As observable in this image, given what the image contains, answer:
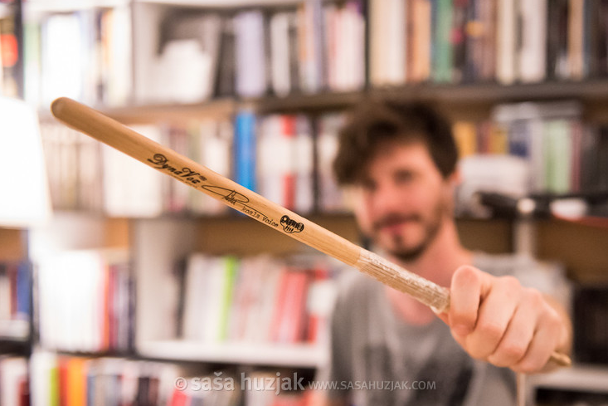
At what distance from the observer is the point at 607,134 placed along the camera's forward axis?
1.20m

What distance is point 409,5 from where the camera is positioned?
1.28 meters

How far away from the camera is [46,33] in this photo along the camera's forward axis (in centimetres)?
155

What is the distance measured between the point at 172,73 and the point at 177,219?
0.50 m

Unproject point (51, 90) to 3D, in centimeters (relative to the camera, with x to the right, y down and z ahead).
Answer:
(-89, -39, 157)

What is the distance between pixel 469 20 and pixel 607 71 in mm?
373

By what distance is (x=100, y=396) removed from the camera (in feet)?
4.78

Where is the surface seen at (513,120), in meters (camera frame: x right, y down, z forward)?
(0.60, -0.23, 1.28)

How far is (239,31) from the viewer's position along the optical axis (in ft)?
4.75

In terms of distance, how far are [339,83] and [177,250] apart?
82 centimetres

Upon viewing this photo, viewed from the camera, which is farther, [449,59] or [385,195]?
[449,59]

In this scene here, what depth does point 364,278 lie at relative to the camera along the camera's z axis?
1151mm

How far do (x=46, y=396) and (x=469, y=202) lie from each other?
4.84 feet

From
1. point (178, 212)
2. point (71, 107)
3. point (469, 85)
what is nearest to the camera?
point (71, 107)

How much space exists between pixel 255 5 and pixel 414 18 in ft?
1.88

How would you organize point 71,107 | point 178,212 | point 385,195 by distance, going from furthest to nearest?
1. point 178,212
2. point 385,195
3. point 71,107

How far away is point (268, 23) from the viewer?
4.80ft

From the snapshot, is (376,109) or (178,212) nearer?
(376,109)

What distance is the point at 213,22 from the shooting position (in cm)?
149

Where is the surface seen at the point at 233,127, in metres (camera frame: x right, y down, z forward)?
(-0.23, -0.24, 1.44)

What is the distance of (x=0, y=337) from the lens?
1.56 m

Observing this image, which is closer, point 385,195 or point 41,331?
point 385,195

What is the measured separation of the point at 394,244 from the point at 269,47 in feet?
2.57
